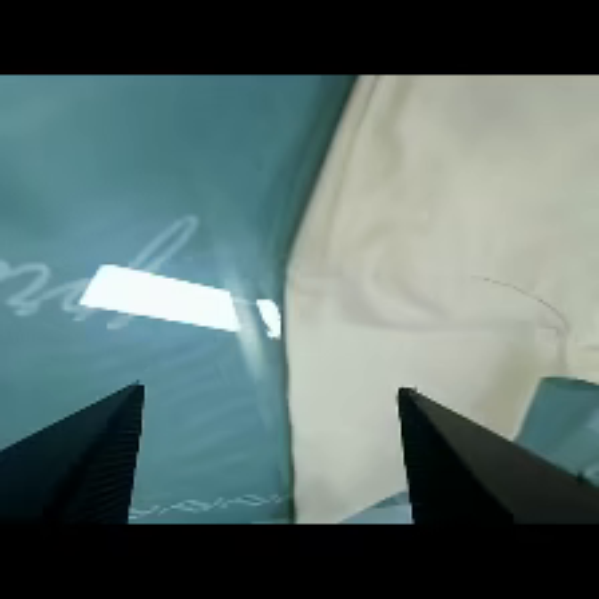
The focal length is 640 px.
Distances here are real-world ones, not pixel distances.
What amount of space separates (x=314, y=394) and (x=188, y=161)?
0.13 metres

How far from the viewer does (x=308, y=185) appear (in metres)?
0.22

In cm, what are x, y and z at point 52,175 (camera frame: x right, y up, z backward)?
(-6.8, 4.0, -19.1)

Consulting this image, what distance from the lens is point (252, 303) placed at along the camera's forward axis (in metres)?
0.24

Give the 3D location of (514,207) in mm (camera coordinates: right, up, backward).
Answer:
(95, 41, -259)

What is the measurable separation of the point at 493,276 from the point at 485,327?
0.118ft

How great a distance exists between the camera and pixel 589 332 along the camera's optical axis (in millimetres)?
375

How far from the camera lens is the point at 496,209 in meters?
0.26

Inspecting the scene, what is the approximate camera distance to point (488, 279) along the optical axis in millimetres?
285

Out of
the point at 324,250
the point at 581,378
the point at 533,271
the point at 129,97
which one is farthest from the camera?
the point at 581,378

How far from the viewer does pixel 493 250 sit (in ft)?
0.89

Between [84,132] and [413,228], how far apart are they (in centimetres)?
12.2

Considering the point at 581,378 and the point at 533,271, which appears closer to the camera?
the point at 533,271

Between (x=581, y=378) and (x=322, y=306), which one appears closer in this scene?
(x=322, y=306)

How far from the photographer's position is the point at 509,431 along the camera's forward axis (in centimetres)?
41.9

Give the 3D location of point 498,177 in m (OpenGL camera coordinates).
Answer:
(0.083, 0.050, -0.244)

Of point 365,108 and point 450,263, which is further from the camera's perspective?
point 450,263

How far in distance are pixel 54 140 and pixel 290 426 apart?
17.2 cm

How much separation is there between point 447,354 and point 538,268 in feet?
0.19

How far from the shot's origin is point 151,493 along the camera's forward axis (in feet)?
0.95

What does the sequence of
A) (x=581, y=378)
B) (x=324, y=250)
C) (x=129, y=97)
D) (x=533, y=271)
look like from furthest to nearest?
1. (x=581, y=378)
2. (x=533, y=271)
3. (x=324, y=250)
4. (x=129, y=97)

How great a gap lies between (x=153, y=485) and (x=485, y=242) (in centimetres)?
17.8

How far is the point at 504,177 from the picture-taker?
245mm
